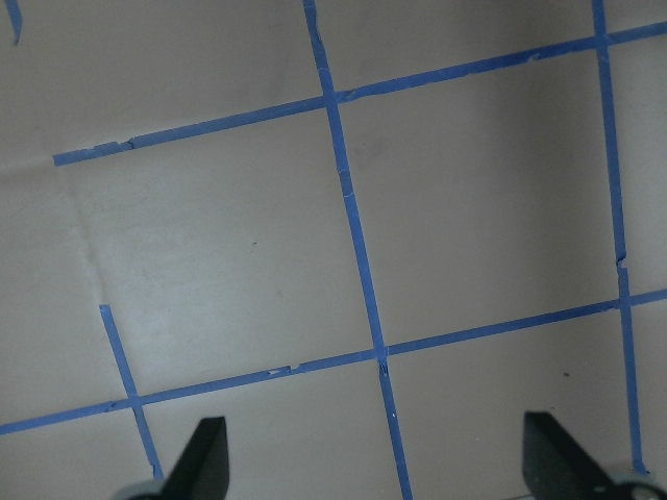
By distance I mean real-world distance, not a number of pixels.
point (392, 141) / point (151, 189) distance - 22cm
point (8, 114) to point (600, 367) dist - 59cm
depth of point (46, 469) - 48cm
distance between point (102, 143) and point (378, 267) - 27cm
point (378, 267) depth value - 45cm
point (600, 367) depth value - 47cm
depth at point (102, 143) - 42cm
